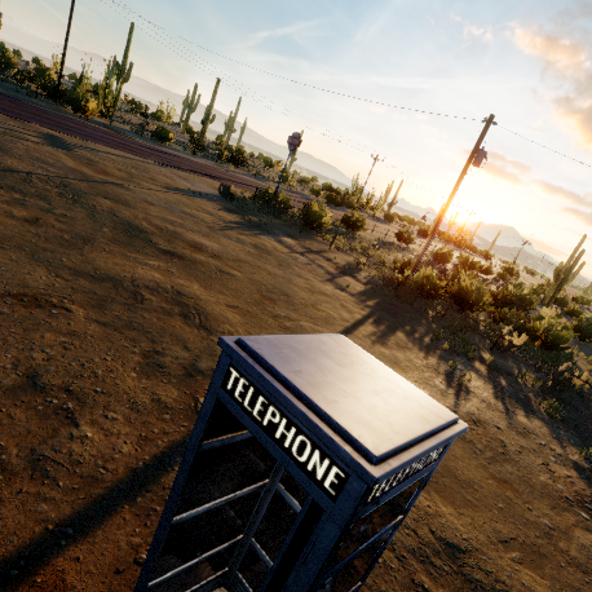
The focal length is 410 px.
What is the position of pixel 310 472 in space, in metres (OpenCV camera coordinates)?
(0.07, 0.75, 1.68)

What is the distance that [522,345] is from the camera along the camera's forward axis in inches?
737

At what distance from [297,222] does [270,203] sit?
8.18 feet

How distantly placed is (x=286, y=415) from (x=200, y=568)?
6.87ft

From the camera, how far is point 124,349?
6621mm

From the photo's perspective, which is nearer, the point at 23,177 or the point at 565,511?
the point at 565,511

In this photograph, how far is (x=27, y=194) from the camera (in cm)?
1179

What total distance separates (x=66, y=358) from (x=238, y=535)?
396 cm

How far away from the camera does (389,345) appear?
11.8 meters

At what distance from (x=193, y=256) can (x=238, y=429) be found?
33.4ft

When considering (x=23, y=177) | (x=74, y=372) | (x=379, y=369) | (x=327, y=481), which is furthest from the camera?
(x=23, y=177)

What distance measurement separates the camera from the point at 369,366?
2.38 m

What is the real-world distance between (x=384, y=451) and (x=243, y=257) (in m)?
13.0

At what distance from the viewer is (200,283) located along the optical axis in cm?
1058

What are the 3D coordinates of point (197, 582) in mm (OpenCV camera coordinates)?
(-772, 2250, 3084)

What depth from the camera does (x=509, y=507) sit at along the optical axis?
6490 mm

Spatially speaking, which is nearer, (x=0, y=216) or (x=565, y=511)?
(x=565, y=511)

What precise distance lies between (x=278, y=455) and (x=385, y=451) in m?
0.50

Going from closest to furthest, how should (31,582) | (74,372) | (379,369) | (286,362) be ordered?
(286,362) < (379,369) < (31,582) < (74,372)

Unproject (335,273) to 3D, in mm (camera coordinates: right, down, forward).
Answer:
(1736, -898, 17798)

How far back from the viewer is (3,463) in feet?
13.2

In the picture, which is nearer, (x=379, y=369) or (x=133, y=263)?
(x=379, y=369)

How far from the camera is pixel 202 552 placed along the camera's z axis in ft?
9.56
